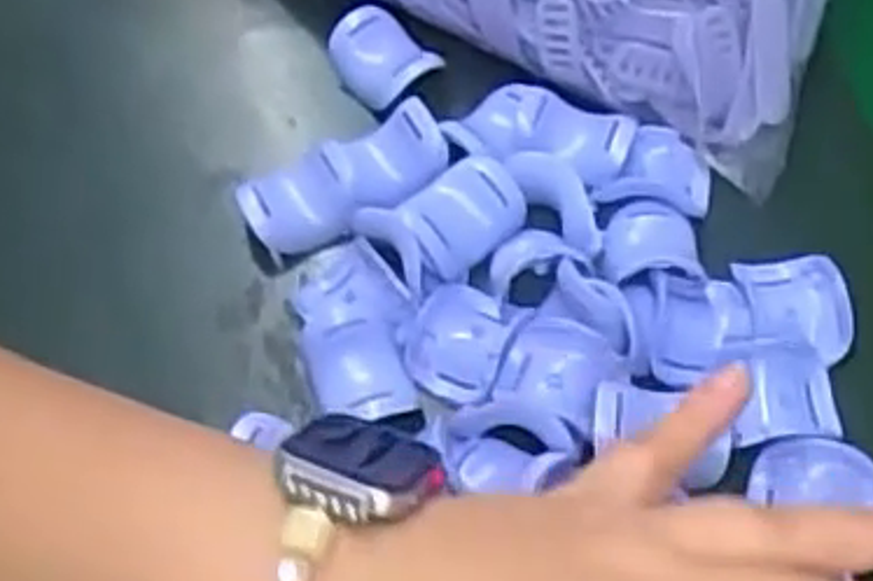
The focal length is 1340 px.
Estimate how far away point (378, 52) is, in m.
0.466
